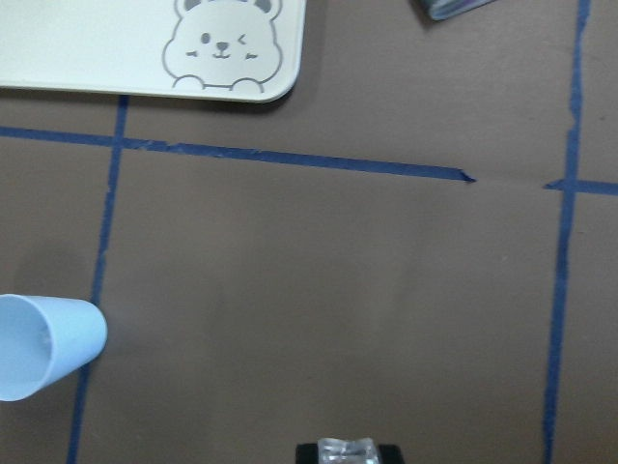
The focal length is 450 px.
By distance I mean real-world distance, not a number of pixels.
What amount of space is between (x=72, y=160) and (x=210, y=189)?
0.456 ft

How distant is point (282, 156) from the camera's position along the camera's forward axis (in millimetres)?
393

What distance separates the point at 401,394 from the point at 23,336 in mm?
322

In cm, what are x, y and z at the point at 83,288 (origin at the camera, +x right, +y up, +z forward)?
(-20.8, -5.3, 40.9)

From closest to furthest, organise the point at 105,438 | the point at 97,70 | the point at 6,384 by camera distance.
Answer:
the point at 6,384
the point at 105,438
the point at 97,70

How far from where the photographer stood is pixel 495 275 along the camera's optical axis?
1.191 ft

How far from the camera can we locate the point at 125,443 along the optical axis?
0.39m

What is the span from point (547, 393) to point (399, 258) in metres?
0.16

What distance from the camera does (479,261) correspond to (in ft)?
1.20

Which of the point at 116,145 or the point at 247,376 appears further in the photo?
the point at 116,145

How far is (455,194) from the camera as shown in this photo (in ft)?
1.22

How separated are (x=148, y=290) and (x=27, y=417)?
0.536ft

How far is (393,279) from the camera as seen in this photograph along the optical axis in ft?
1.23

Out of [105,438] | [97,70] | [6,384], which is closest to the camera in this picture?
[6,384]

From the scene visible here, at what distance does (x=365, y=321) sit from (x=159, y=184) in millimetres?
220

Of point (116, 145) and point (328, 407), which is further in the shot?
point (116, 145)

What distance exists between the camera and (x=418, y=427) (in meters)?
0.36

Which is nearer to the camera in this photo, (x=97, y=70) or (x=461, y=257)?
(x=461, y=257)

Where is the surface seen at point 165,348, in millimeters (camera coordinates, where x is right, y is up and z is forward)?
(-128, -104, 395)

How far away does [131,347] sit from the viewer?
0.40 m

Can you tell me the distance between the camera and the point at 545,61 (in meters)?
0.37

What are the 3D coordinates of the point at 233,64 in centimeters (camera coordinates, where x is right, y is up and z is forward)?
(-7.0, 15.0, 40.4)

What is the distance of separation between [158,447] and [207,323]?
0.378 feet
